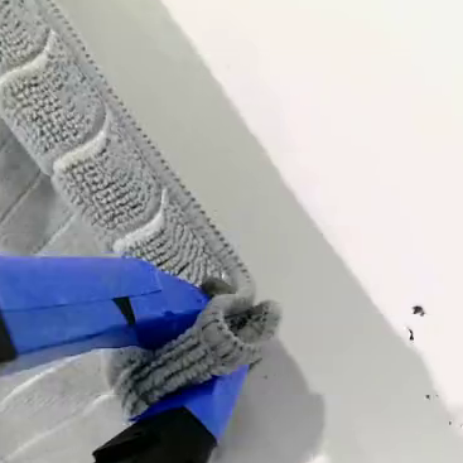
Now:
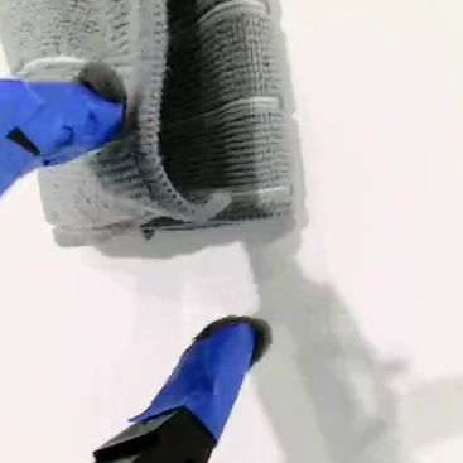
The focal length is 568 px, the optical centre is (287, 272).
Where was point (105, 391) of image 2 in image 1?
out of view
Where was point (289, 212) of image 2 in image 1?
out of view
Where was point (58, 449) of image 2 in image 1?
out of view
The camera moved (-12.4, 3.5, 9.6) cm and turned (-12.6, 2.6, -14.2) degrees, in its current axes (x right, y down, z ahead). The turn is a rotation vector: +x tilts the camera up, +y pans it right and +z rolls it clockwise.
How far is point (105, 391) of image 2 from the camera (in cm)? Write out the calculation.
Match in image 1: out of view, so can't triangulate
Depth ~ 25.9 cm
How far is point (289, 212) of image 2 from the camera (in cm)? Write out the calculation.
Match in image 1: out of view, so can't triangulate
Depth ~ 19.5 cm
